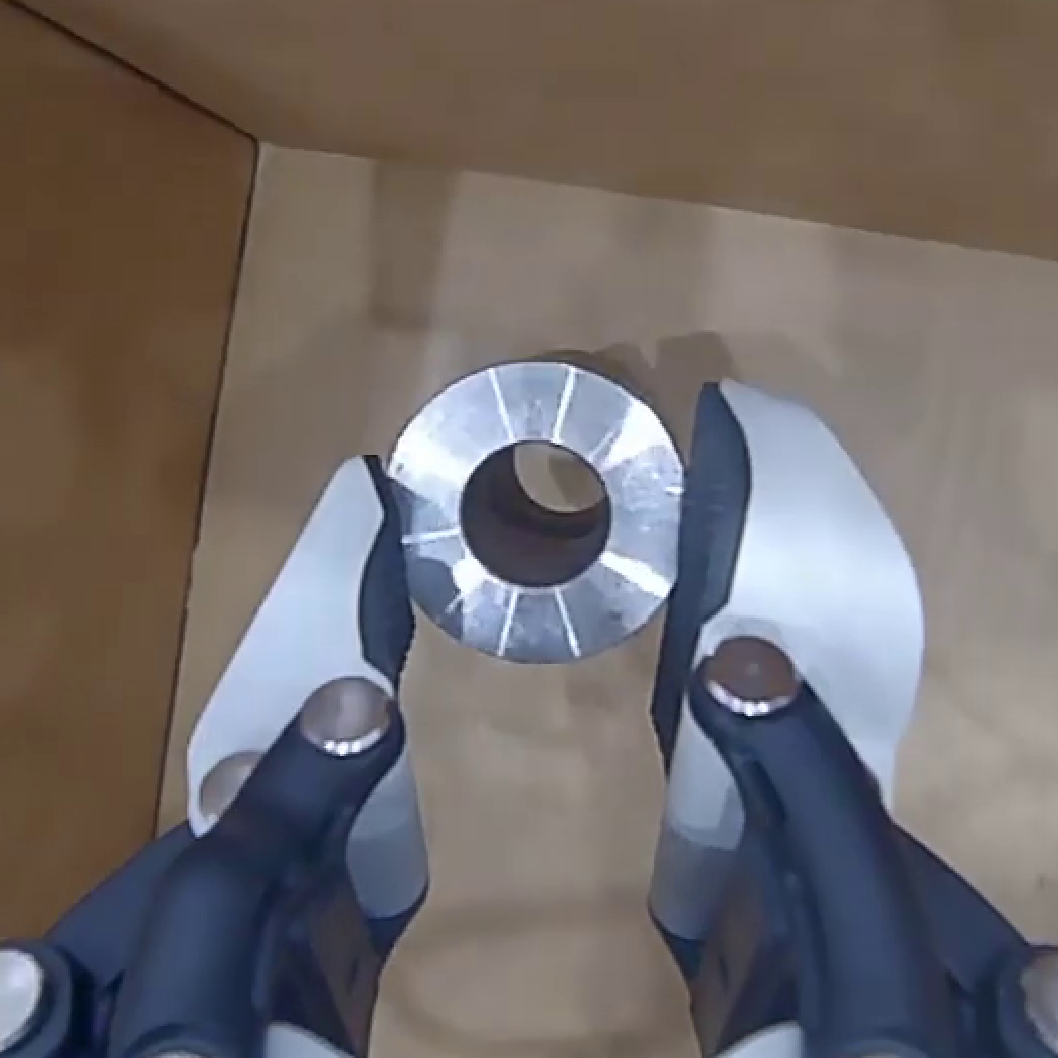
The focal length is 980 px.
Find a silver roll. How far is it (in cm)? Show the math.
Position in the image: (493, 574)
Edges: (515, 363), (570, 657)
Span in the image = √((570 - 515)² + (657 - 363)²) = 299 px
Real span ≈ 3.6 cm
Depth = focal length × real span / span in the image = 980 × 3.6 / 299 = 11.8 cm
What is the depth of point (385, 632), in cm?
10.6
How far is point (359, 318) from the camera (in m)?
0.207
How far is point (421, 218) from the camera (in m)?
0.204
